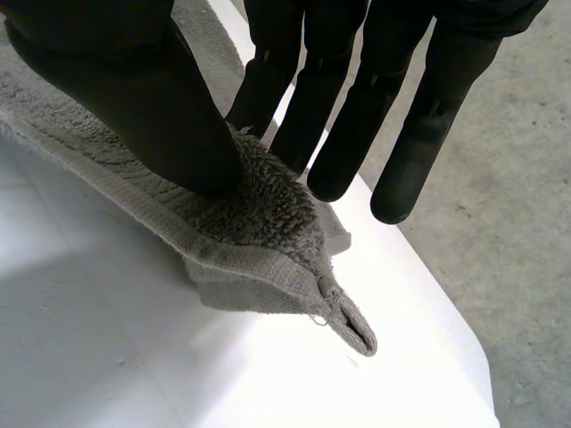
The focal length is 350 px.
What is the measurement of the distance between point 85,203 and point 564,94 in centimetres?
62.5

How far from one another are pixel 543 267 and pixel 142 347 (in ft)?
2.06

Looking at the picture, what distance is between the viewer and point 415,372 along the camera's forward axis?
0.37 meters

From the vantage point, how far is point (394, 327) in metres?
0.40

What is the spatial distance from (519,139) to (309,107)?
1.794 ft

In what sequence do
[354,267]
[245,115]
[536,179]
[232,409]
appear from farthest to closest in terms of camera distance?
[536,179], [354,267], [232,409], [245,115]

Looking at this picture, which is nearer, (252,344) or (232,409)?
(232,409)

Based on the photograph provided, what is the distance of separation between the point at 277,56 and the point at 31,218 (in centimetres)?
14.6

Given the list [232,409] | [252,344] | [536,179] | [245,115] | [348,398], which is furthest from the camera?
[536,179]

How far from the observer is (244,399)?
204mm

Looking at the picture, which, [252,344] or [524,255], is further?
[524,255]

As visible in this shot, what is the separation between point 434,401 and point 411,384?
1.74 inches

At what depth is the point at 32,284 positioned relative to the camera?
6.20 inches

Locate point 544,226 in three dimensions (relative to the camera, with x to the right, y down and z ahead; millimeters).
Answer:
(415, 25, 550)

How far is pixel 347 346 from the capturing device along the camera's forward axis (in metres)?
0.31

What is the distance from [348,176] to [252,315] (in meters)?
0.15

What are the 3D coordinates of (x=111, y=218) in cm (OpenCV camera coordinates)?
(-10.2, 0.5, 20.9)

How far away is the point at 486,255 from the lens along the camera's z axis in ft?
1.96

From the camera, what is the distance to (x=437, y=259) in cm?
63.5

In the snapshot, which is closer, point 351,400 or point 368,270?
point 351,400

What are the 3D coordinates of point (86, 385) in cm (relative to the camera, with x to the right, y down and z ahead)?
(-8.5, 7.6, 15.1)

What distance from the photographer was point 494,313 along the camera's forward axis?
611 millimetres

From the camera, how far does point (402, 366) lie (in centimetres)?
36.1
